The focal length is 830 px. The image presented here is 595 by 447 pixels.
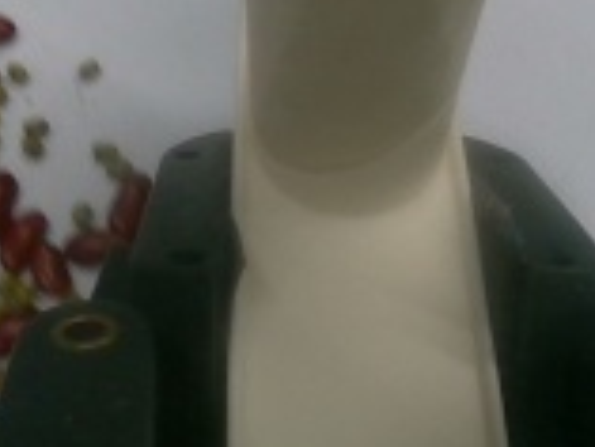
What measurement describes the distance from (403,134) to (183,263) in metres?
0.032

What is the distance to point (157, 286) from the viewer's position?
0.264ft

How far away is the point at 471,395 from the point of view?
8.3 centimetres

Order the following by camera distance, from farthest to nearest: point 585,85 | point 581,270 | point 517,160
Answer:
point 585,85 > point 517,160 > point 581,270

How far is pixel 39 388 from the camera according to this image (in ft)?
0.216

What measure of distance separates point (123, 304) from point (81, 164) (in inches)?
4.30

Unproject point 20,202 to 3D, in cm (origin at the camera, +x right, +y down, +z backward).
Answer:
(-5.8, -0.5, -17.1)

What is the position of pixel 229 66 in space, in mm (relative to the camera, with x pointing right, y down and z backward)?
(-17, -39, -203)

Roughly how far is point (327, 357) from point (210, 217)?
20 mm

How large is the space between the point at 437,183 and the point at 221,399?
0.122 ft

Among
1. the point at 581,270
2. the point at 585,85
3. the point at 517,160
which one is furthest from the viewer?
the point at 585,85

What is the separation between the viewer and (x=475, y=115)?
215mm

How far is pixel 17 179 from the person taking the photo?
0.174 metres

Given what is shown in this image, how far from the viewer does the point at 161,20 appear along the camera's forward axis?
0.205m

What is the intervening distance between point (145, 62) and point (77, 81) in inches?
0.68

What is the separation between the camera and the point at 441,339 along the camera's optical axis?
8.7cm

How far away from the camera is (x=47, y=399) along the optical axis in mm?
65

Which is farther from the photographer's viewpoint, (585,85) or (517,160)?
(585,85)

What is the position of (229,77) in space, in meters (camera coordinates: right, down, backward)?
(-0.017, -0.036, -0.201)

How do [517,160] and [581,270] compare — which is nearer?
[581,270]

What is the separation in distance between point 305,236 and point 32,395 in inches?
1.53

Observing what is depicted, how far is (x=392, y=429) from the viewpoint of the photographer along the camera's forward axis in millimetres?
81
